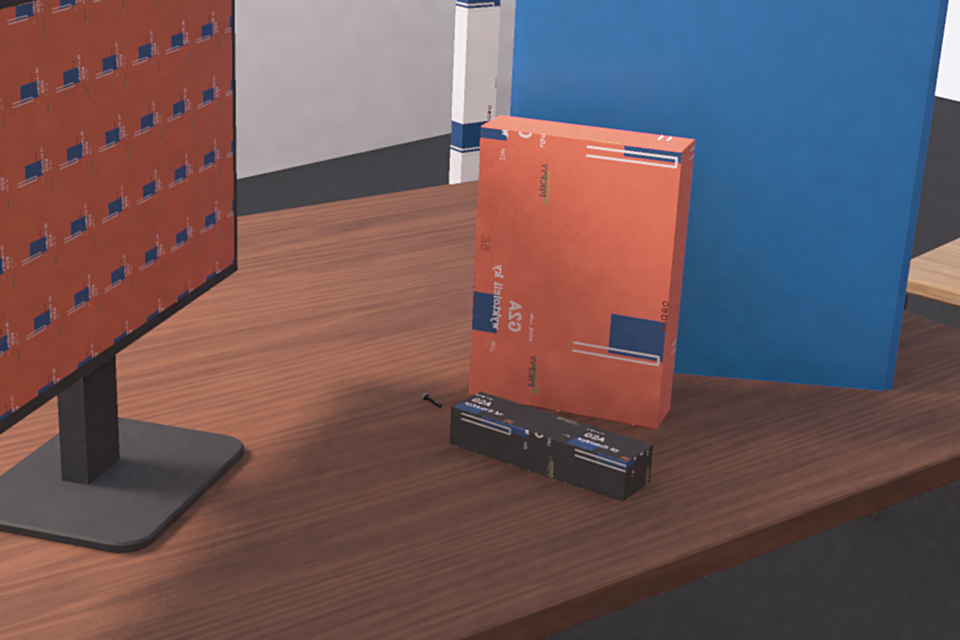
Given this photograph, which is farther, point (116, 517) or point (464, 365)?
point (464, 365)

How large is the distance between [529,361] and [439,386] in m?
0.107

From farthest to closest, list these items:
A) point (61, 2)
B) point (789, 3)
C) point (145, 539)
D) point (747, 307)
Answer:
point (747, 307) > point (789, 3) > point (145, 539) > point (61, 2)

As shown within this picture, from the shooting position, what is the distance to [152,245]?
4.378 ft

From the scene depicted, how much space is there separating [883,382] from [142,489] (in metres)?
0.772

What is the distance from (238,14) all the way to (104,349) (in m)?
3.448

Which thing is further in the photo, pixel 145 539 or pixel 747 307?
pixel 747 307

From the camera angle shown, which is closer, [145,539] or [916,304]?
[145,539]

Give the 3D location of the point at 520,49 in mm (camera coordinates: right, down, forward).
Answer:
(40, -270, 1534)

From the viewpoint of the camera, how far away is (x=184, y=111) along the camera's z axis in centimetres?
135.9

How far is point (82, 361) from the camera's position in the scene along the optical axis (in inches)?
48.94

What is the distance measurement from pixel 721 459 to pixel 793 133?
340 mm

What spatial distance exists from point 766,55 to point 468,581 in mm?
625

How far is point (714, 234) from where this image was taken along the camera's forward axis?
1.571 meters

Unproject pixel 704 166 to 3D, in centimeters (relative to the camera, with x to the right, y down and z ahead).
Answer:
(22.6, -15.4, 154.8)

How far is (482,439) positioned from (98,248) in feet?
1.281

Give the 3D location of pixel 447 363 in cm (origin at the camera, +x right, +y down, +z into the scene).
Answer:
(-3.4, 4.6, 162.5)

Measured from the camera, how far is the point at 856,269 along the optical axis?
156.6 cm

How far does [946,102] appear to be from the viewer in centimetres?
633.6

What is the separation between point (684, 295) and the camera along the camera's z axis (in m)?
1.597

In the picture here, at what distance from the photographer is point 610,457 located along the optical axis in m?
1.334

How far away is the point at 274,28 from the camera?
469.2 cm

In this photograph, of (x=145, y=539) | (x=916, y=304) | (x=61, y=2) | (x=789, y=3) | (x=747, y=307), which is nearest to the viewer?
(x=61, y=2)
